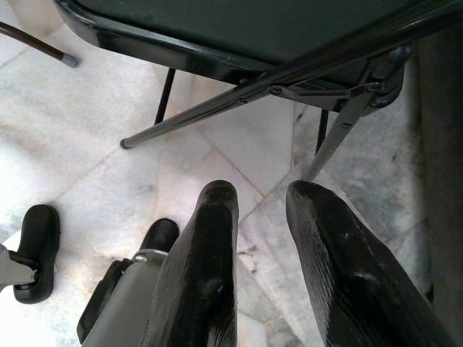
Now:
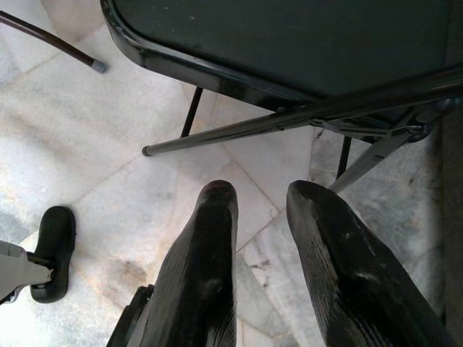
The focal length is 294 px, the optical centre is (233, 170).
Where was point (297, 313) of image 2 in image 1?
[288, 297]
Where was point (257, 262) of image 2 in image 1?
[245, 248]
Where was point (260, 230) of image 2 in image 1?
[246, 216]
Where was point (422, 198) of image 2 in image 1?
[405, 174]
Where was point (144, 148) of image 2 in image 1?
[122, 141]
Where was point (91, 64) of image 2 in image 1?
[61, 58]
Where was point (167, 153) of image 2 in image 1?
[146, 145]
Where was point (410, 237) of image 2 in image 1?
[396, 214]
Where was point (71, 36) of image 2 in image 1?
[39, 31]
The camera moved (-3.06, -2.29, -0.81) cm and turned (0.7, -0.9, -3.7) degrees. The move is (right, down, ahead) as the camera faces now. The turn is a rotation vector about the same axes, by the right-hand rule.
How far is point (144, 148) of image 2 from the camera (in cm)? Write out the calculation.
In image 1: (122, 141)
Lens distortion: small
Without the rotation = (122, 141) rotated by (-0.7, 0.9, 3.7) degrees = (129, 138)
Disparity in x = 129 − 144 = -15 px
Pixels from centre = 129 − 233 = -104 px
Depth = (focal length × move right − pixels from centre × move ahead) / disparity = (294 × (-3.06) − (-104) × (-0.81)) / (-15) = (-899.64 − 84.24) / (-15) = -983.88 / (-15) = 65.6 cm
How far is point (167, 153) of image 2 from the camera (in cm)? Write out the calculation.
In image 1: (146, 145)
Lens distortion: small
Without the rotation = (146, 145) rotated by (-0.7, 0.9, 3.7) degrees = (153, 143)
Disparity in x = 153 − 167 = -14 px
Pixels from centre = 153 − 233 = -80 px
Depth = (focal length × move right − pixels from centre × move ahead) / disparity = (294 × (-3.06) − (-80) × (-0.81)) / (-14) = (-899.64 − 64.8) / (-14) = -964.44 / (-14) = 68.9 cm
